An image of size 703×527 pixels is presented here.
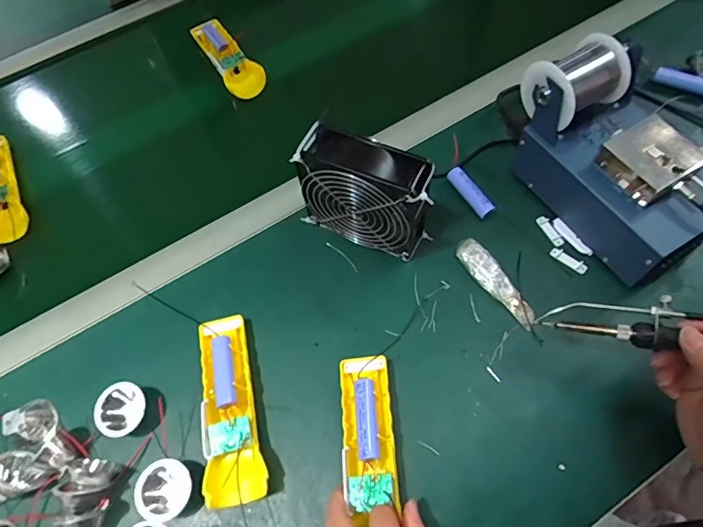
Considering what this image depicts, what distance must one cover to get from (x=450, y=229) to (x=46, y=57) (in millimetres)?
643

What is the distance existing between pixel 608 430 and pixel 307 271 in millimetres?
311

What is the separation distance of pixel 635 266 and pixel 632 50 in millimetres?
190

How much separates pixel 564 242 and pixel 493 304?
0.337ft

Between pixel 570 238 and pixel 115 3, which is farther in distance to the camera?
pixel 115 3

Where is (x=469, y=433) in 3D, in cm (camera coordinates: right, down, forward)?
(10.4, 14.9, 41.5)

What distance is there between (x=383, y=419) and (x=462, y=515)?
0.097 meters

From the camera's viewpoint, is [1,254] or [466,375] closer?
[466,375]

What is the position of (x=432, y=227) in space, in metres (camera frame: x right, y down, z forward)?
(0.086, -0.038, 0.503)

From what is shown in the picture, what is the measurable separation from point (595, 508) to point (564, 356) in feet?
0.408

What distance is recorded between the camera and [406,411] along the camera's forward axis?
0.425 metres

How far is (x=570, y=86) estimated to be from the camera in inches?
15.95

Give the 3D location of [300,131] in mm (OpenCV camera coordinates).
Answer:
(-153, -398, 1423)

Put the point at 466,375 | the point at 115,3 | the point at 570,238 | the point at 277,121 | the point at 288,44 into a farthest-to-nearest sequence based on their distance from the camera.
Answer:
1. the point at 277,121
2. the point at 288,44
3. the point at 115,3
4. the point at 570,238
5. the point at 466,375

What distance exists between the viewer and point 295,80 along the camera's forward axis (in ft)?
4.373

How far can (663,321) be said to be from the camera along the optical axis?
35.4 centimetres

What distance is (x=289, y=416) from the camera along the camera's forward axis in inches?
17.06

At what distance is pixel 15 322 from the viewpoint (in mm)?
1173

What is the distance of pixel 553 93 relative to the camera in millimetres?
421

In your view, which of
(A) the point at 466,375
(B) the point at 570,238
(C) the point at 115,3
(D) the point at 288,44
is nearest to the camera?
(A) the point at 466,375

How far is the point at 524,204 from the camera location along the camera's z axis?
0.508m

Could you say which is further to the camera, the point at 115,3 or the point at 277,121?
the point at 277,121

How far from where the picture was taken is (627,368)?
420 mm
